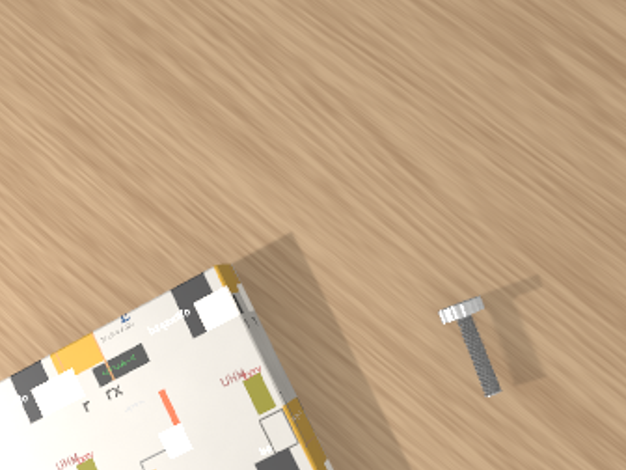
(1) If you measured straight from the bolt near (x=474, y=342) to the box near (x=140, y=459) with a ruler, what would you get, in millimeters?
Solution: 157 mm
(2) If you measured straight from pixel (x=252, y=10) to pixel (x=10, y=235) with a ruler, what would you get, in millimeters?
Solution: 162 mm
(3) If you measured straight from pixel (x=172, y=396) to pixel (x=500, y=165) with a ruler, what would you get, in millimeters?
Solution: 176 mm
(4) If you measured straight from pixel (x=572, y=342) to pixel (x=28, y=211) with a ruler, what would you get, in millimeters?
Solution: 263 mm
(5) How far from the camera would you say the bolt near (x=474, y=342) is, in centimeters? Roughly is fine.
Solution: 37 cm
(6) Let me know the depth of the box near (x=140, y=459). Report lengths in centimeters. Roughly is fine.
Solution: 39 cm
